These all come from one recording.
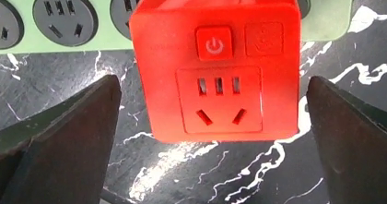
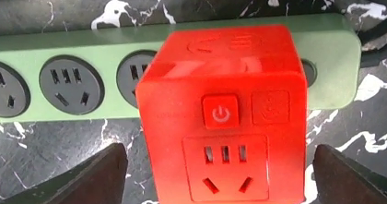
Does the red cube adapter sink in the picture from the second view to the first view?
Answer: no
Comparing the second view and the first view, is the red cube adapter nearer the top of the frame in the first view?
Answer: yes
